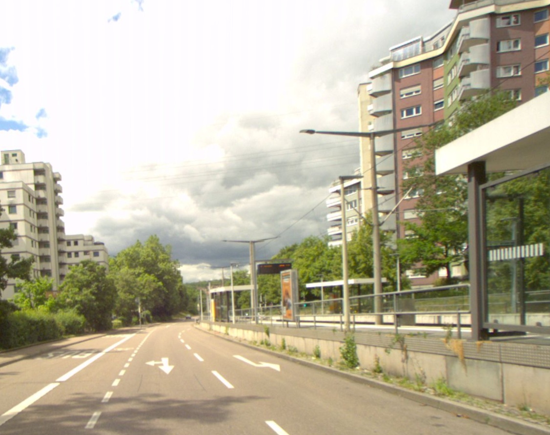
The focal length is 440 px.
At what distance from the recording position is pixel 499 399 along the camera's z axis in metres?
7.03

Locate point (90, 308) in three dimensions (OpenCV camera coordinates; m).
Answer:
(-17.57, 8.26, 39.46)

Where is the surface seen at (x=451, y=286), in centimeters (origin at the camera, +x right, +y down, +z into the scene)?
(1756, 772, 5288)

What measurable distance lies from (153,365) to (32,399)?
20.2 feet

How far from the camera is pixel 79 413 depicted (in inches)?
267

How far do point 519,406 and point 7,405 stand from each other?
8459 millimetres

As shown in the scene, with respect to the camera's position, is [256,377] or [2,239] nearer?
[256,377]

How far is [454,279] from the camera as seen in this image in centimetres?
5924

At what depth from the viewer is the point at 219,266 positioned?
263 feet

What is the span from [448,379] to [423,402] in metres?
0.64

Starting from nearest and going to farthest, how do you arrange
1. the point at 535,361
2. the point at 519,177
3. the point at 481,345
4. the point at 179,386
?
the point at 535,361, the point at 481,345, the point at 519,177, the point at 179,386

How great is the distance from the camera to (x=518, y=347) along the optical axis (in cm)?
808

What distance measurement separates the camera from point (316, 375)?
11.7m

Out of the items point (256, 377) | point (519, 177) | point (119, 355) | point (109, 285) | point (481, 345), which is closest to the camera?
point (481, 345)

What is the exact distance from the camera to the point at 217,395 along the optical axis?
342 inches

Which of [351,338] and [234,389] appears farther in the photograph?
[351,338]

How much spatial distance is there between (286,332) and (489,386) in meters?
10.3

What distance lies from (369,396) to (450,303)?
36.6 metres

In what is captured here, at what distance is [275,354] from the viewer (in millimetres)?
16365

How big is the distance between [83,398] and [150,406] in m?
1.84

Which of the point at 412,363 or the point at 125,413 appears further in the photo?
the point at 412,363

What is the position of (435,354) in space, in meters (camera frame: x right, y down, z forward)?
(2.68, 2.43, 8.45)

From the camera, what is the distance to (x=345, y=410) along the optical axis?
7.47 metres
